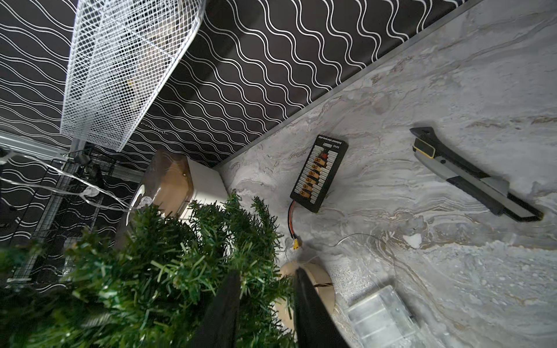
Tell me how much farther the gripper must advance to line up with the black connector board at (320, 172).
Around 291 mm forward.

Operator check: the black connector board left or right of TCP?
Right.

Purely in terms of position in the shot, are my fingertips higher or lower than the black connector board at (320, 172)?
In the shot, the fingertips appear lower than the black connector board at (320, 172).

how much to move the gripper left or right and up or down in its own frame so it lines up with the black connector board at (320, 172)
You'd move 99 mm right and 91 mm down.

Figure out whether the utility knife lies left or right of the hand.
Pretty sure it's right.

